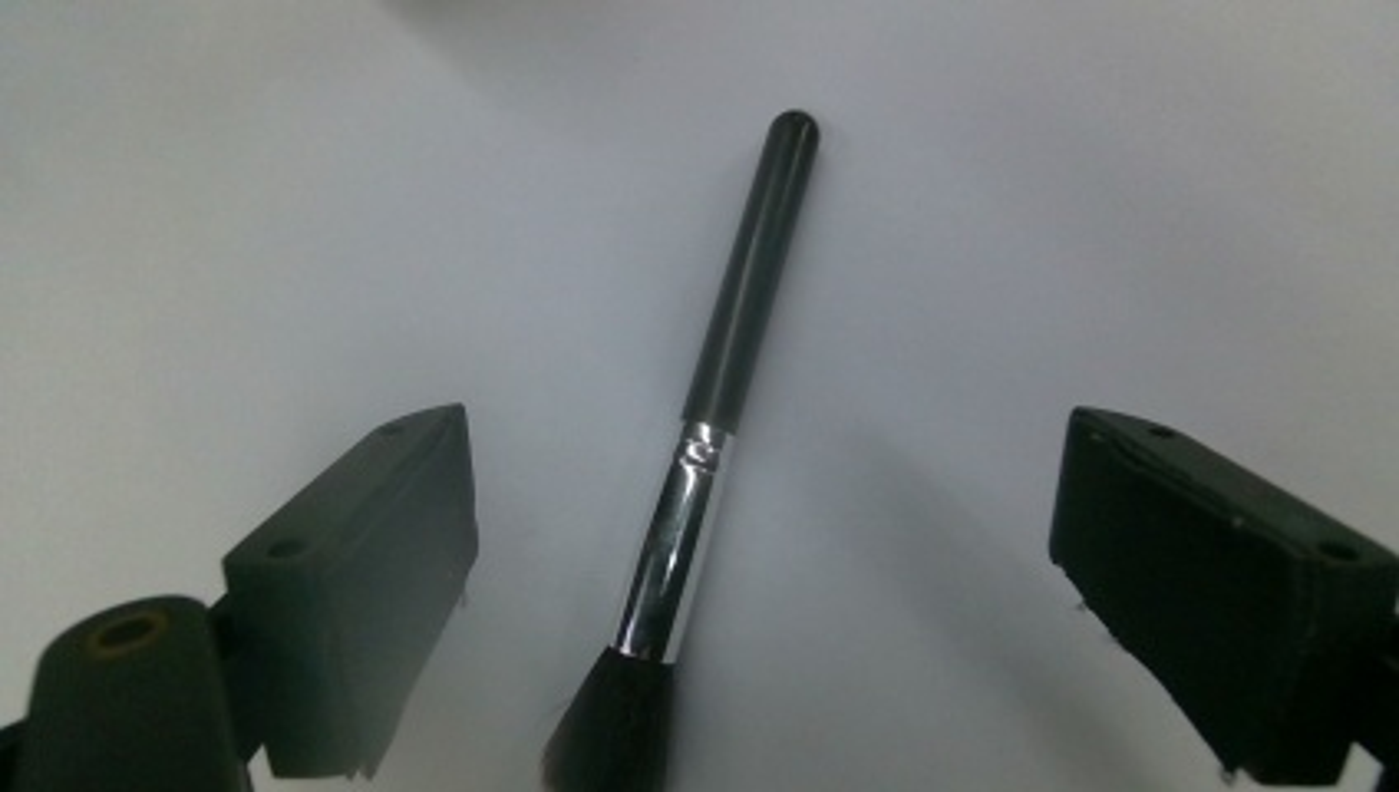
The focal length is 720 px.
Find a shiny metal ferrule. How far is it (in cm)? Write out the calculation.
Pixel: (648, 638)
Edge pixels: (649, 534), (703, 550)
Apparent span = sqrt((703 - 649)**2 + (550 - 534)**2) = 56 px
Real span ~ 1.1 cm
Depth = focal length * real span / apparent span = 720 * 1.1 / 56 = 14.1 cm
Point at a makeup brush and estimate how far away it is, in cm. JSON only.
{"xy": [605, 754], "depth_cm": 11.1}
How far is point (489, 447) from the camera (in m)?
0.16
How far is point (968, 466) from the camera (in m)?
0.14
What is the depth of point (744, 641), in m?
0.14
